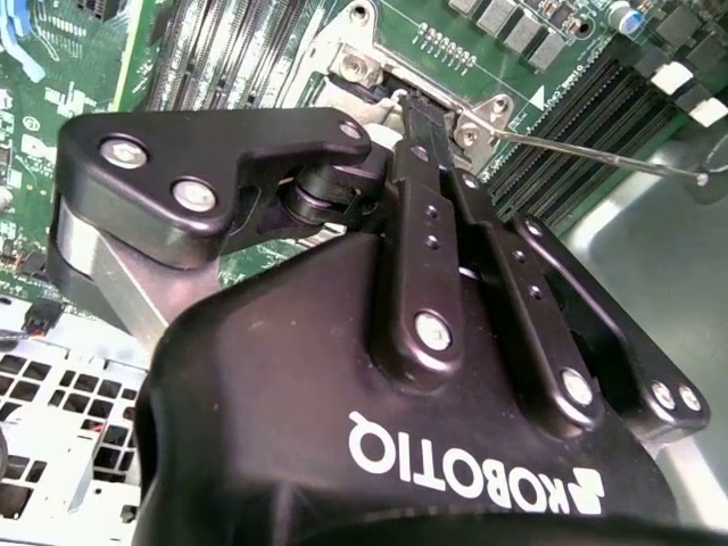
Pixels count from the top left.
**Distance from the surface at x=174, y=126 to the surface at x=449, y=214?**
The distance is about 5.4 centimetres.

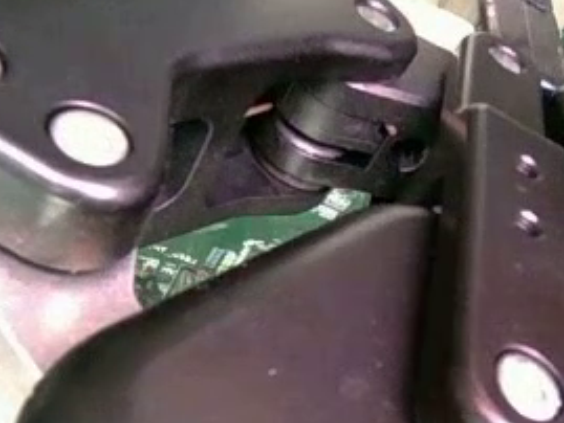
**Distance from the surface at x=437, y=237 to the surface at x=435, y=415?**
The distance is about 2.5 centimetres.

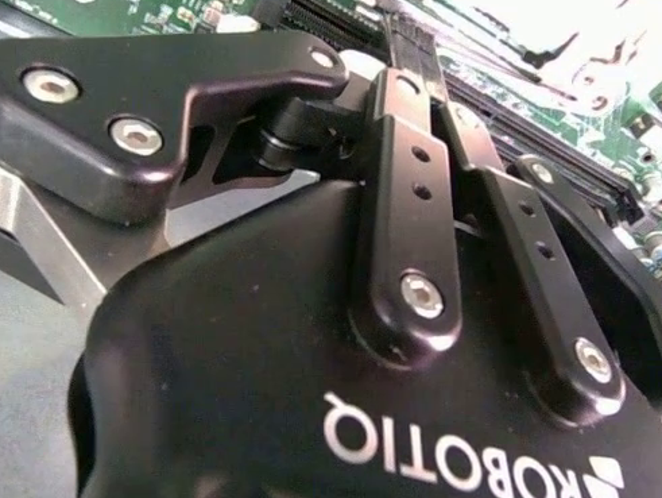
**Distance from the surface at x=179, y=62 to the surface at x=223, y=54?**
The distance is about 0.9 centimetres.

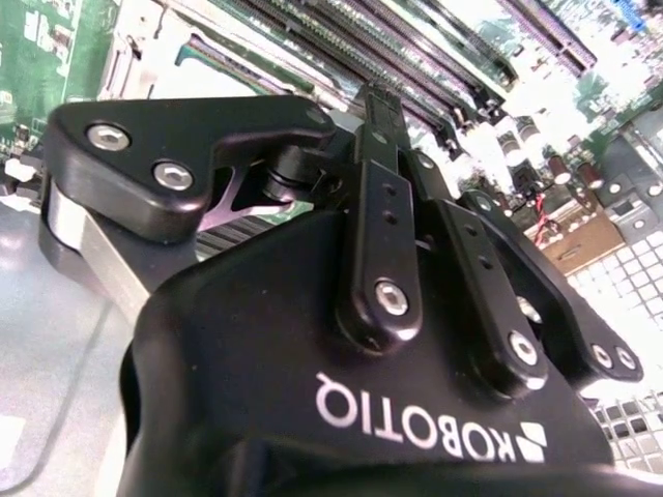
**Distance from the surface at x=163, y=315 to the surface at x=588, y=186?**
The distance is about 19.0 centimetres.

